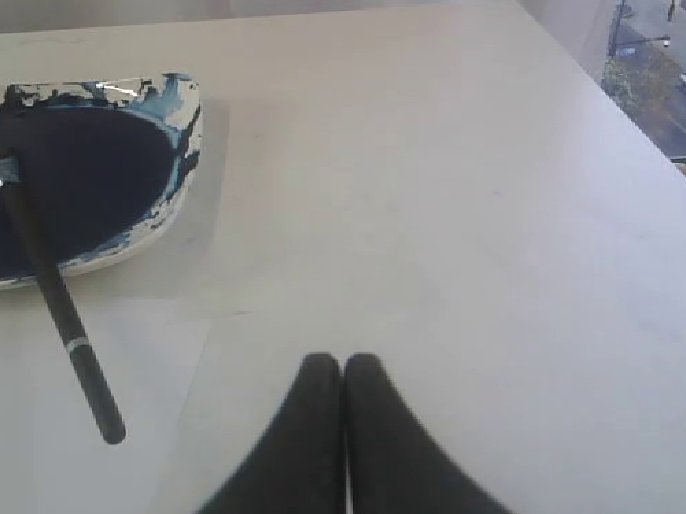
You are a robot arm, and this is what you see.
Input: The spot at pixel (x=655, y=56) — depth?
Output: approx. 226.5 centimetres
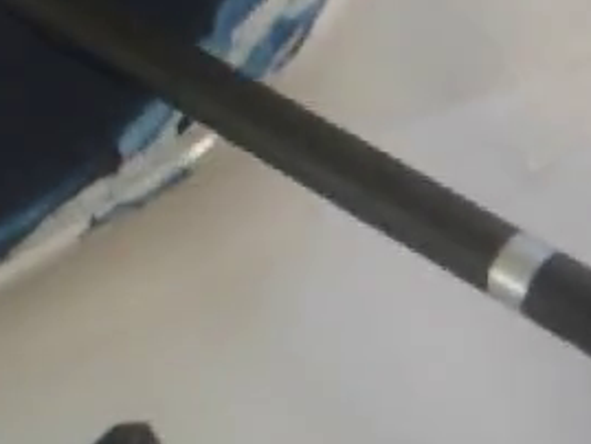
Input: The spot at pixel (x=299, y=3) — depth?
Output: approx. 19.7 centimetres
